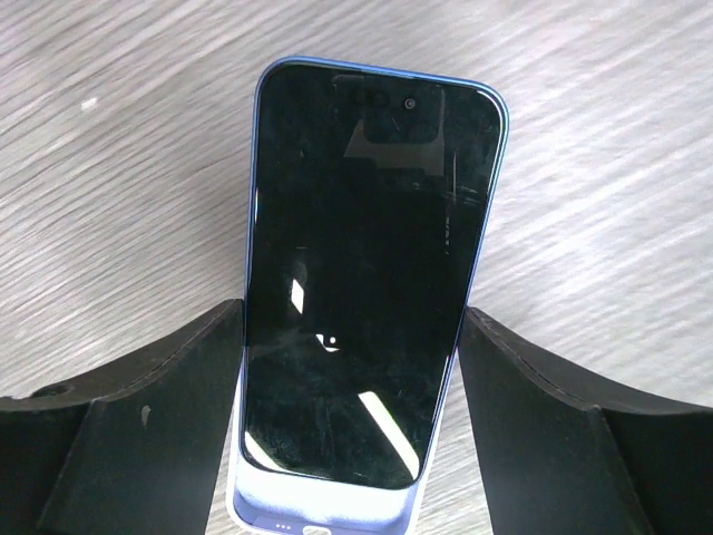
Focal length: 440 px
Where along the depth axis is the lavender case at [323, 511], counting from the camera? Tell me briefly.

Maybe 18.1 cm.

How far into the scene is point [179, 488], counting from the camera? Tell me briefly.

9.6 cm.

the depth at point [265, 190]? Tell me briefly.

Point [265, 190] sits about 13.5 cm away.

